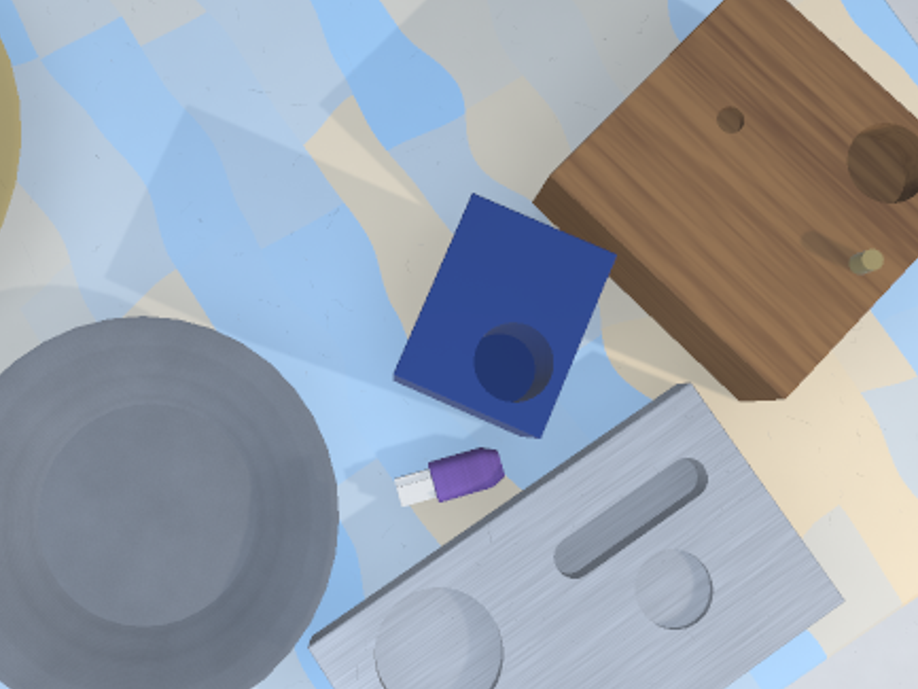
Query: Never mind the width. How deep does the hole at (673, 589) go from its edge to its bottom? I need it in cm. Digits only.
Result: 0.4
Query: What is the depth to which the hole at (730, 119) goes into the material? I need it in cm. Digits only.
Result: 0.5
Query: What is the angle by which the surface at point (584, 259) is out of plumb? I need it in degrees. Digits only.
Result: 90
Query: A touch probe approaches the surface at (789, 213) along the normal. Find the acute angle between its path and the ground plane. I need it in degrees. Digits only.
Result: 90
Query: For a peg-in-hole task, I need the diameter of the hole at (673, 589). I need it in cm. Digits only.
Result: 3.1
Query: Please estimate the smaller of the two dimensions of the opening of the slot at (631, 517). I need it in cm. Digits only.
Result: 1.6
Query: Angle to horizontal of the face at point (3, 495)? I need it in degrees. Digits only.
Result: 28
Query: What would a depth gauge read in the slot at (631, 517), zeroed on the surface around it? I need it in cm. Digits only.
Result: 1.4
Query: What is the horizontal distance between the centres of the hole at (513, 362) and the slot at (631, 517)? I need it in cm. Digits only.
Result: 7.8
